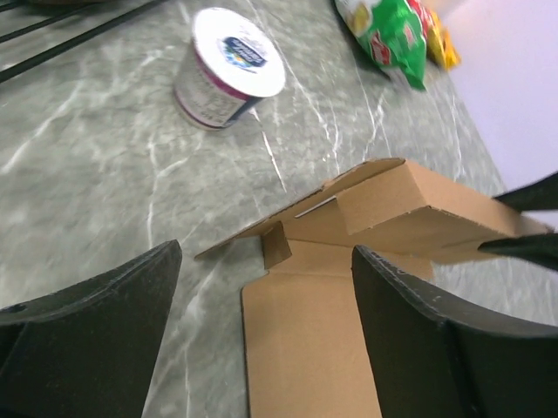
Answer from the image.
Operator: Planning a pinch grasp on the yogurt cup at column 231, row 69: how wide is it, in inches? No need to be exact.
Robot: About 3 inches across.
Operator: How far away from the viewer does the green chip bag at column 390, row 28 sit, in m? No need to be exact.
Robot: Maybe 0.40 meters.
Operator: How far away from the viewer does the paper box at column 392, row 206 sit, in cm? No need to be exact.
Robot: That's 17 centimeters.
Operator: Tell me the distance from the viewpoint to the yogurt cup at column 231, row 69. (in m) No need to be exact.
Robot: 0.22 meters, roughly.
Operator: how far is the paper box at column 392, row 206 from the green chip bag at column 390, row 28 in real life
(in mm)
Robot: About 327 millimeters, straight-line.
